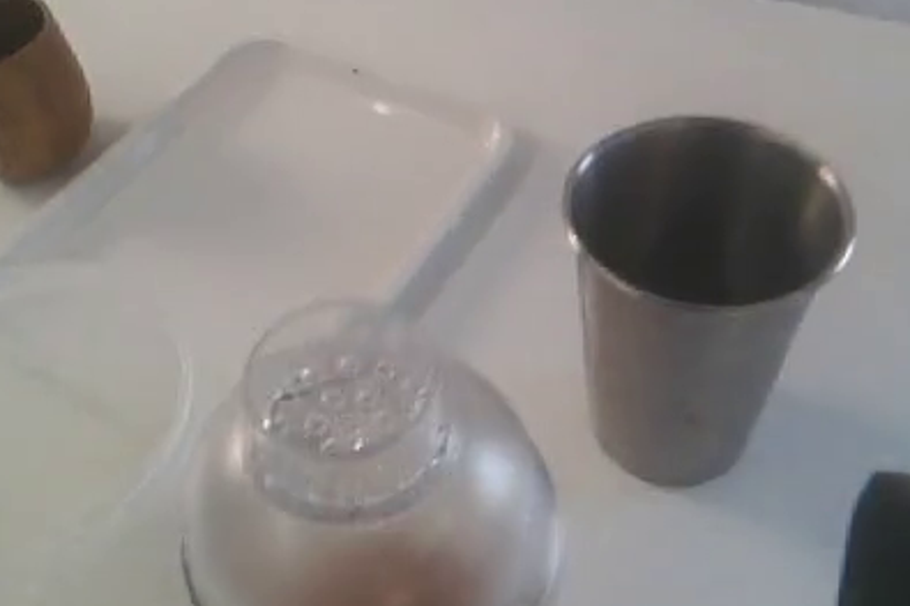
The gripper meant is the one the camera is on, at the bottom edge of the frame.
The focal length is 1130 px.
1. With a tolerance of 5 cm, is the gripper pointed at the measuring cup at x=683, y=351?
no
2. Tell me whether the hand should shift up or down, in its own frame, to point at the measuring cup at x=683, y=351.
down
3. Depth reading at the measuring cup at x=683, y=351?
35.2 cm
